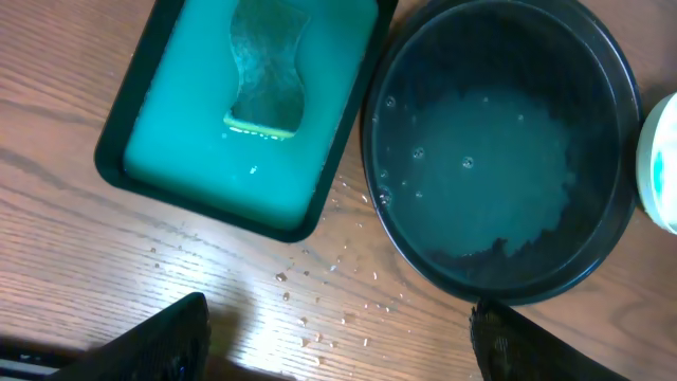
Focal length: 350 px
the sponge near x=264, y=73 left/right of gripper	Left
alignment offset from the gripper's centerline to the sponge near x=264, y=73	Left by 6.8 centimetres, then up by 3.1 centimetres
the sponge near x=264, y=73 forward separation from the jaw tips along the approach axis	25.3 centimetres
